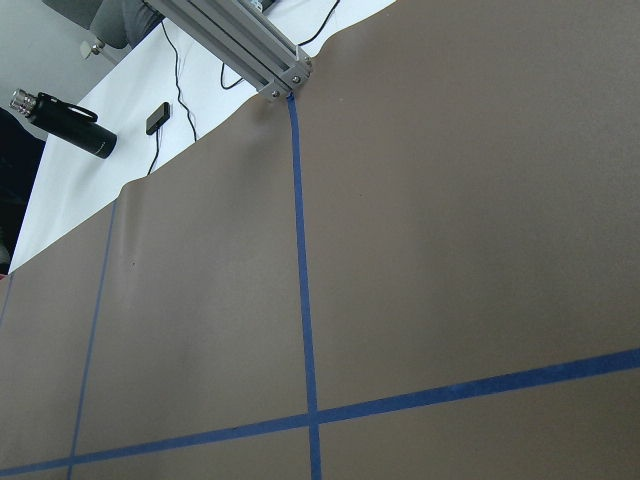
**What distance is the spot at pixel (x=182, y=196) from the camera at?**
0.636 meters

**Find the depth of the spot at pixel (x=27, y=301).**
0.872 meters

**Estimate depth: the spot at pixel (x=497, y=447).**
0.285 meters

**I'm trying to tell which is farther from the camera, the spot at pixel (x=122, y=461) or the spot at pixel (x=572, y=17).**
the spot at pixel (x=122, y=461)

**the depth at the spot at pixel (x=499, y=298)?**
0.315 meters

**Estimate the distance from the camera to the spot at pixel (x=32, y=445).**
0.665 meters

